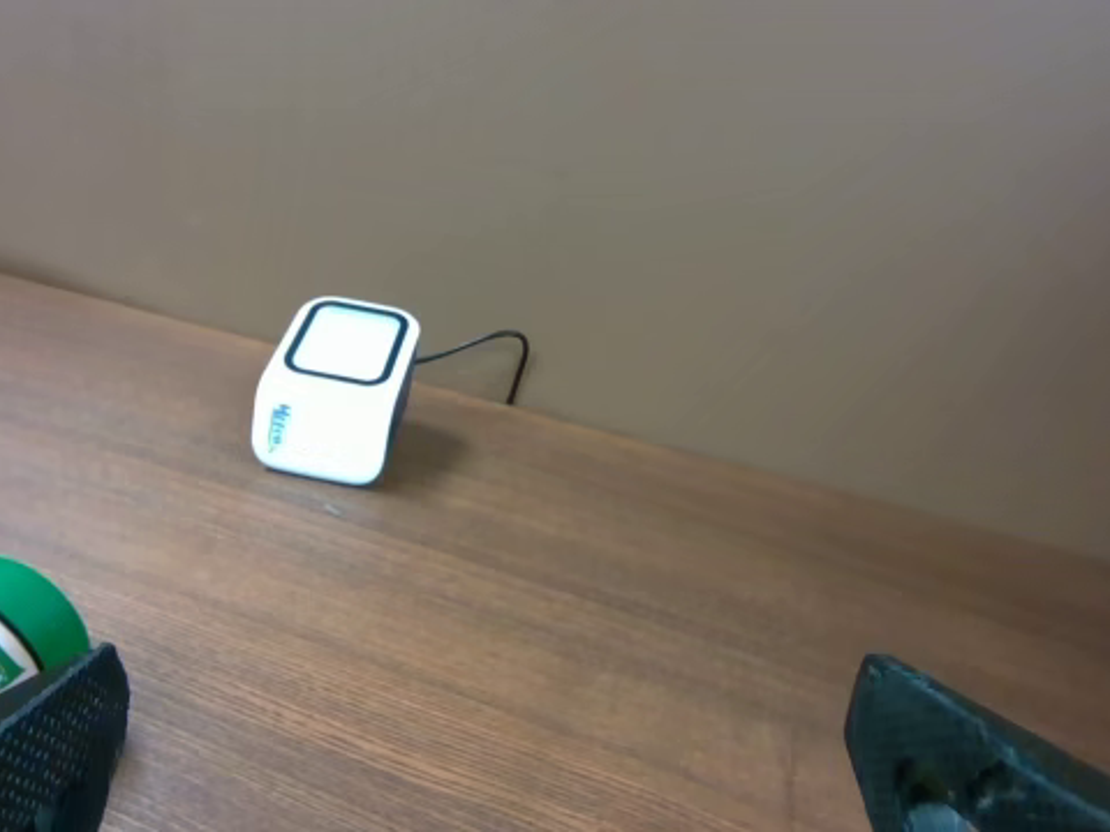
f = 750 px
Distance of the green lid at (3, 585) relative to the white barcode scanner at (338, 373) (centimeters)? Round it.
Between the white barcode scanner at (338, 373) and the green lid at (3, 585), the distance is 25 cm.
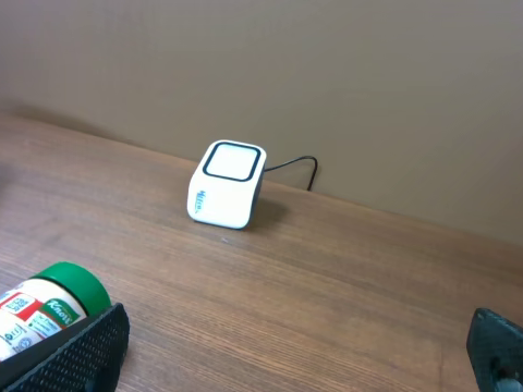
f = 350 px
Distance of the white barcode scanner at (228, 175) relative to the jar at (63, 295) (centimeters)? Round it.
Between the jar at (63, 295) and the white barcode scanner at (228, 175), the distance is 27 cm.
